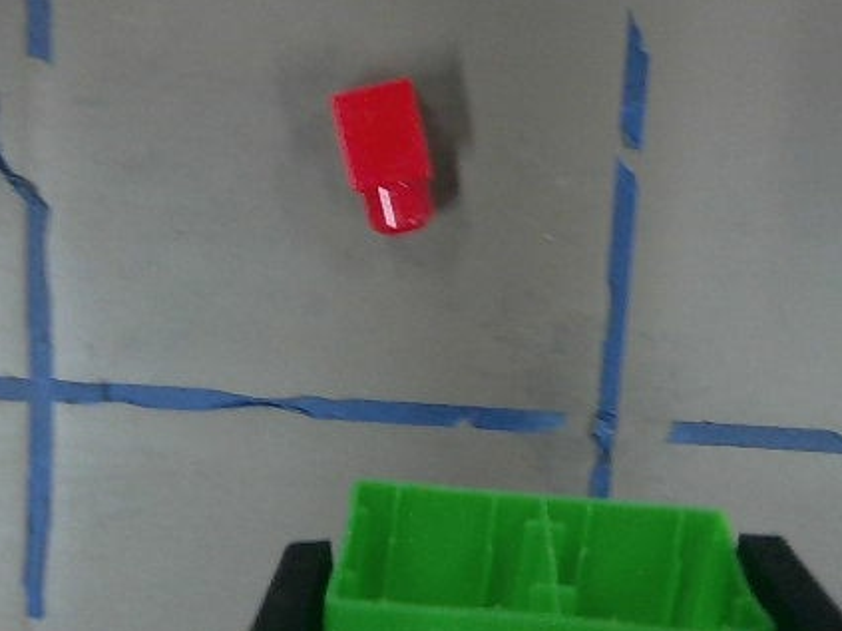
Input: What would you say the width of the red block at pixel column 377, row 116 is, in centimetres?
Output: 3 centimetres
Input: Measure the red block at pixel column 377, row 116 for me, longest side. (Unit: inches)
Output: 2 inches
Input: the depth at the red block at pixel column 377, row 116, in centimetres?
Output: 34 centimetres
